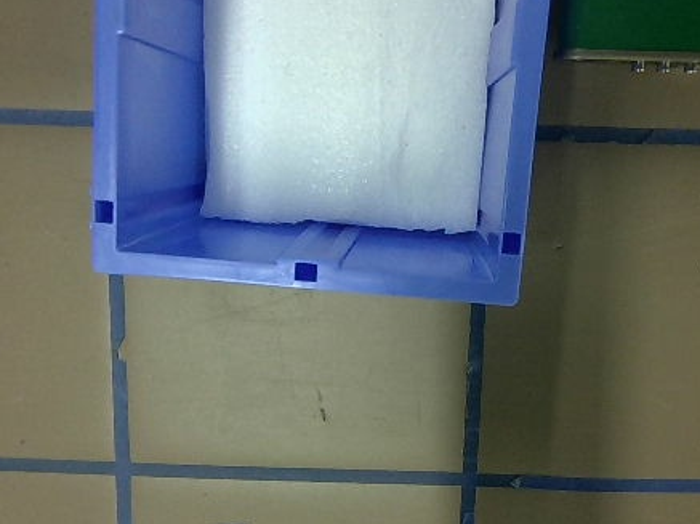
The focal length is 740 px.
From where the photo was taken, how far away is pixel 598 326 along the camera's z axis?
1.599 feet

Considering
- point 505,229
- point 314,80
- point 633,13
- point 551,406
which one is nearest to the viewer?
point 505,229

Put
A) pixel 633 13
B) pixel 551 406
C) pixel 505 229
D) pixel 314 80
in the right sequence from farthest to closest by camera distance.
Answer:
1. pixel 551 406
2. pixel 314 80
3. pixel 633 13
4. pixel 505 229

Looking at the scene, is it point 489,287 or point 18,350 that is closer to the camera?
point 489,287

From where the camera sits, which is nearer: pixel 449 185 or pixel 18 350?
pixel 449 185

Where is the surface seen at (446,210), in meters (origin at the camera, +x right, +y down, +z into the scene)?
(0.058, -0.031, 0.449)

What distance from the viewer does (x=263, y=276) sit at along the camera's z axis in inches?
13.94

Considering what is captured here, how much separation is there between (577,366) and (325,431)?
17.9 cm

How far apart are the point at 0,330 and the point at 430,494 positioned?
1.029 feet

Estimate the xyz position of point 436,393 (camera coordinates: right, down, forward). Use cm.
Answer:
(5.9, 9.0, 50.5)

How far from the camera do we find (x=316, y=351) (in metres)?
0.51

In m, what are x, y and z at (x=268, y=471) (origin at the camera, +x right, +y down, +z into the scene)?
(-0.057, 0.147, 0.525)

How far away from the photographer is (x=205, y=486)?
530mm

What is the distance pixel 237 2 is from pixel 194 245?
15.0 cm

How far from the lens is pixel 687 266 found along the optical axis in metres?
0.48

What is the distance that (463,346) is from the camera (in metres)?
0.50

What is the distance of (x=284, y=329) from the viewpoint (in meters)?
0.51

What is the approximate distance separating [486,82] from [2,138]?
311 millimetres

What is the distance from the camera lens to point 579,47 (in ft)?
1.28

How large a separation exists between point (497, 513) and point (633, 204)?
234 mm

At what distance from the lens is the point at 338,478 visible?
521 mm

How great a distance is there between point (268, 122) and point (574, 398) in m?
0.27

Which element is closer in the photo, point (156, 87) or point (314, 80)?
point (156, 87)
